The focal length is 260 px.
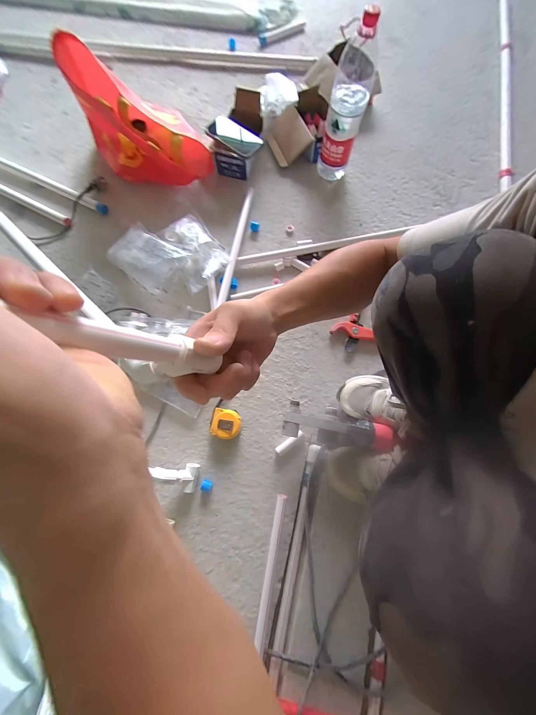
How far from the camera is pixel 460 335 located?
0.652ft

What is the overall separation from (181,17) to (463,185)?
1.24 meters

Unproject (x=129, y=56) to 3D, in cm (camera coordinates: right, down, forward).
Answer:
(-50.7, -110.2, 94.1)

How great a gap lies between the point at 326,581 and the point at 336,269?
0.59 m

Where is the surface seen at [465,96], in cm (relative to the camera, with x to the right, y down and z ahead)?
(68.5, -90.3, 89.0)

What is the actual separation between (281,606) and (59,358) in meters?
0.66

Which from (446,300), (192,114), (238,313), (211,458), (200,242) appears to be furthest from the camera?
(192,114)

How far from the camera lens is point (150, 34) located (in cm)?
103.3

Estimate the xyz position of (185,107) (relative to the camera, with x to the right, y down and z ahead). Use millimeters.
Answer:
(-291, -885, 909)

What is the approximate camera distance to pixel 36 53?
3.152 ft

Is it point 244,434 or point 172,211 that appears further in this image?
point 172,211

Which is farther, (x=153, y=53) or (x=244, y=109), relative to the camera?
(x=153, y=53)

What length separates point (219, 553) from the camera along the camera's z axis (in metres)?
0.53

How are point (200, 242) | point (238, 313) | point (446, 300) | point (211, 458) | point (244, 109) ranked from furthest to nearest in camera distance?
point (244, 109)
point (200, 242)
point (211, 458)
point (238, 313)
point (446, 300)

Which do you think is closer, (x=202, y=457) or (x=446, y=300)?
(x=446, y=300)

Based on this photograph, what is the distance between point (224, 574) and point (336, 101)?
1.08 meters

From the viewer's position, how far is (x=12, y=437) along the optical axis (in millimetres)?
72

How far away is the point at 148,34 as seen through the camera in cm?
103.3

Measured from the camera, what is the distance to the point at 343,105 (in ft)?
2.03

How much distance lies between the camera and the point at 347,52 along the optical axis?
1.824 ft

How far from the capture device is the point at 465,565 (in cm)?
13.1

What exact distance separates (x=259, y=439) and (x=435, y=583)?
0.47 meters

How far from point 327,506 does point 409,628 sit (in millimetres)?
461
